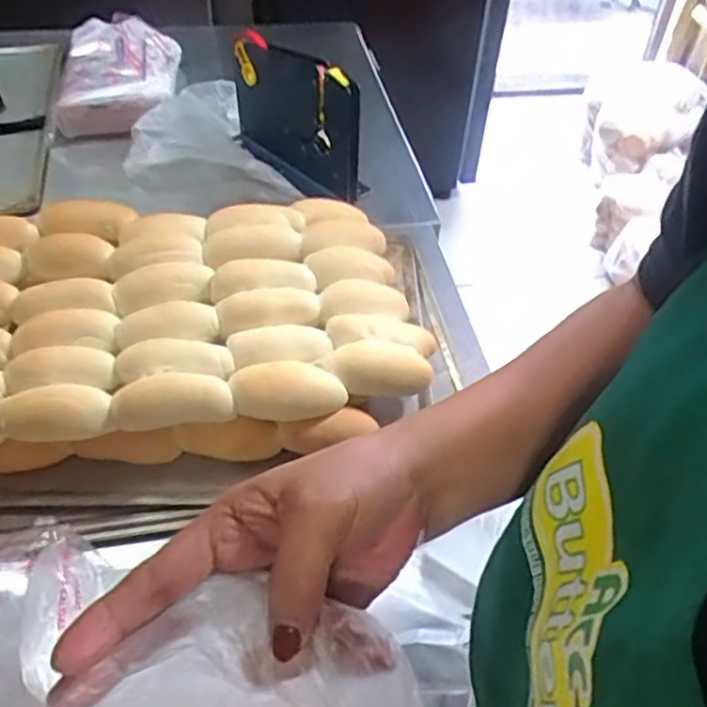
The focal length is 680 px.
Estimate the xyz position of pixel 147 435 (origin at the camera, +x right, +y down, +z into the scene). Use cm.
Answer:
(-15.7, 6.3, 52.0)

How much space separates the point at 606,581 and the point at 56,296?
490mm

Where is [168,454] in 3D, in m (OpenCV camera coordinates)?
(-0.145, 0.079, 0.534)

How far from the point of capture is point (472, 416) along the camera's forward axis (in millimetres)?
331

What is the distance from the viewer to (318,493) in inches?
10.66

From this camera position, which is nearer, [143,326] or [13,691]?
[13,691]

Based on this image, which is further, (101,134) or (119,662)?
(101,134)

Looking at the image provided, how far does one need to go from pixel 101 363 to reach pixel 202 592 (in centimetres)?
30.8

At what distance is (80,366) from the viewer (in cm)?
52.6

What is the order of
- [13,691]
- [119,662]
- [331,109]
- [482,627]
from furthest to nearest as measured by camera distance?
[331,109] > [13,691] > [482,627] > [119,662]

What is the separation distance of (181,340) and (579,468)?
0.367 metres

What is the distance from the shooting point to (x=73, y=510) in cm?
51.6

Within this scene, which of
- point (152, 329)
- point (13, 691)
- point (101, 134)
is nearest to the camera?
point (13, 691)

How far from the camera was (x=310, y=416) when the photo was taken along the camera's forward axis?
0.537m

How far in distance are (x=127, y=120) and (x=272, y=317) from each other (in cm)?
46.1

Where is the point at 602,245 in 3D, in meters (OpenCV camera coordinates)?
(0.700, -0.303, 1.923)

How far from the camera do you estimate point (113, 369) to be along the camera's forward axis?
531 millimetres

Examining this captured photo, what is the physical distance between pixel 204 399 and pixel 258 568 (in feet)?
0.828

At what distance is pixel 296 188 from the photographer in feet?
2.742

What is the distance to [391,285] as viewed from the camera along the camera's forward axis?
0.629 metres

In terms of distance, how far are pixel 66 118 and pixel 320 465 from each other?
74.8cm

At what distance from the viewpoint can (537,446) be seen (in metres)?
0.338

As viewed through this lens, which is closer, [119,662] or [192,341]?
[119,662]
